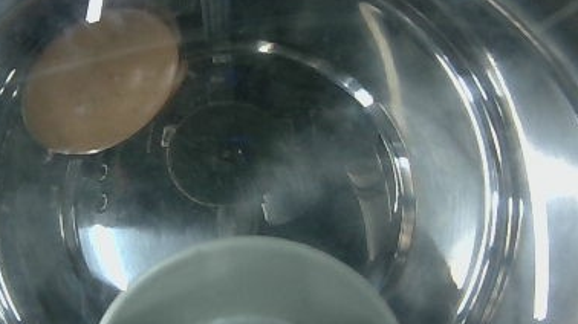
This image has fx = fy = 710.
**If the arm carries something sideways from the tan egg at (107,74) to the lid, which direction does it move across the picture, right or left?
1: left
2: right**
2: right

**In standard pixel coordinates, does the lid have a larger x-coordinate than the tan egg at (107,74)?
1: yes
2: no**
1: yes

